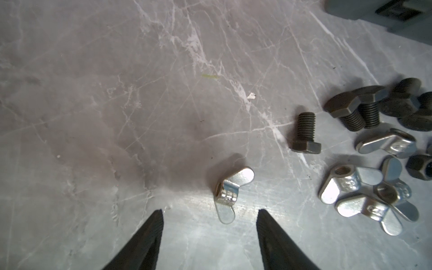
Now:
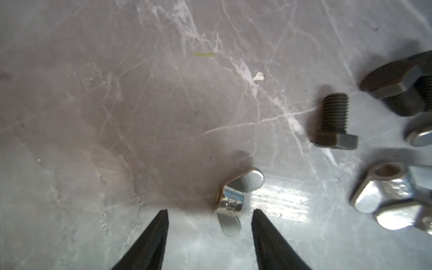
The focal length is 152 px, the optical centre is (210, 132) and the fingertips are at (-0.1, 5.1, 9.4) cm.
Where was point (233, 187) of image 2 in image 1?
[230, 181]
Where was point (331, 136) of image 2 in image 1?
[303, 143]
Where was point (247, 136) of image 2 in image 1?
[241, 141]
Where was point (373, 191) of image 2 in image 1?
[333, 186]
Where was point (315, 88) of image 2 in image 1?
[292, 107]
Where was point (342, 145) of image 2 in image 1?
[310, 150]
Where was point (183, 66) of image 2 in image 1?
[193, 84]
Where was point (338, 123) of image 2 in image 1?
[308, 134]
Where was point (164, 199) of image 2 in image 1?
[171, 193]
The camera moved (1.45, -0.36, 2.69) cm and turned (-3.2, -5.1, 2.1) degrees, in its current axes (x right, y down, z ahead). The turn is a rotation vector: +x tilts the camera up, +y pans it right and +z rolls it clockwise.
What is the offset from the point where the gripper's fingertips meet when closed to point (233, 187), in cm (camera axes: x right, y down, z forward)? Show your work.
Match in image 1: (230, 181)
Lens distortion: small
Corrected for the turn = (230, 181) rotated by (3.2, 5.1, -2.1) degrees = (245, 171)
Parallax in y = 171 - 187 = -16 px
Pixels from centre = 171 - 132 = 39 px
Depth = (focal length * move down - pixels from centre * move ahead) / parallax = (152 * (-0.36) - 39 * 2.69) / (-16) = (-54.72 - 104.91) / (-16) = -159.63 / (-16) = 10.0 cm
Right of the camera: about 1.5 cm
Down from the camera: about 3.4 cm
Offset = (right, down, depth) - fingertips = (1.5, 3.4, 10.0) - (-0.1, 5.1, 9.4) = (1.6, -1.7, 0.6) cm
Between the fingers? maybe
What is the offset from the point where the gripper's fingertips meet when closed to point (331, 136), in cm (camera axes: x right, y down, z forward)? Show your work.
Match in image 1: (303, 143)
Lens distortion: small
Corrected for the turn = (303, 143) rotated by (3.2, 5.1, -2.1) degrees = (323, 131)
Parallax in x = 323 - 331 = -8 px, too small to triangulate
Estimated depth: about 9.3 cm
Right of the camera = (x - centre x) * depth / focal length = (331 - 210) * 9.3 / 152 = 7.4 cm
Down from the camera = (y - centre y) * depth / focal length = (136 - 132) * 9.3 / 152 = 0.2 cm
Offset = (right, down, depth) - fingertips = (7.4, 0.2, 9.3) - (-0.1, 5.1, 9.4) = (7.5, -4.9, -0.1) cm
Between the fingers? no
